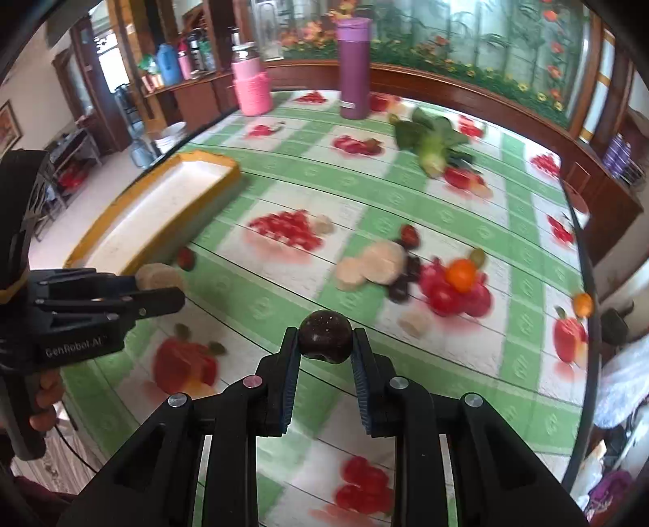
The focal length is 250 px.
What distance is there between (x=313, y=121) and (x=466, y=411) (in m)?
0.518

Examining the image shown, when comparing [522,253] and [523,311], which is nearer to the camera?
[523,311]

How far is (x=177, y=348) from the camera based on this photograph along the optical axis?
0.679ft

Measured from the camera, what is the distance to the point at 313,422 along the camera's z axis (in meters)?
0.171

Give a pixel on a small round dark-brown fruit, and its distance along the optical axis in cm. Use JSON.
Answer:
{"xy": [325, 335], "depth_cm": 10.9}

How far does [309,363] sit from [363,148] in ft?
1.091

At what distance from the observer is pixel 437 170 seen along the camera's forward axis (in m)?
0.307

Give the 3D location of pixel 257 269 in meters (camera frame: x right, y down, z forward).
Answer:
(-0.067, -0.001, 0.253)

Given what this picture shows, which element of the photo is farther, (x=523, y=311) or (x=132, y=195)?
(x=132, y=195)

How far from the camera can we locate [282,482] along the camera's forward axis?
142mm

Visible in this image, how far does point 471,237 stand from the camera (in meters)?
0.261

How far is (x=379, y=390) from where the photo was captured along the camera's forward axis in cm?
7.5

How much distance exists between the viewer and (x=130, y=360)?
7.76 inches

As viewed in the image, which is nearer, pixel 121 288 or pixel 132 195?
pixel 121 288

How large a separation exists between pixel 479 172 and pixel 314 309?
13.87 inches

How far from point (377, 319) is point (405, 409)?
0.509 feet

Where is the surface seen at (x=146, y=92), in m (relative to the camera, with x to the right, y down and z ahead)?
(-1.383, -1.401, 1.202)

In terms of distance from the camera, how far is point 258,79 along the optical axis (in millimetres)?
407
